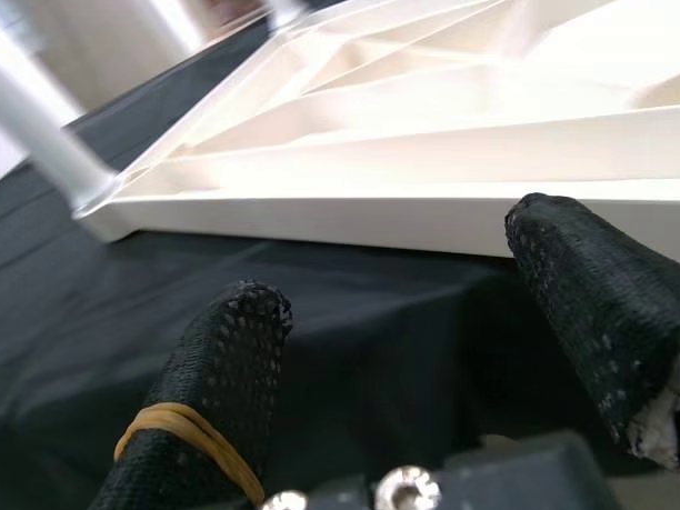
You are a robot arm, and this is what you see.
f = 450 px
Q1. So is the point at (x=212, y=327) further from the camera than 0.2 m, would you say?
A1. Nope

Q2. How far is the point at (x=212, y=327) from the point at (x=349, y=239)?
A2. Around 0.111 m, point to point.

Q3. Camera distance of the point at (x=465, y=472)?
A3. Maybe 0.052 m.

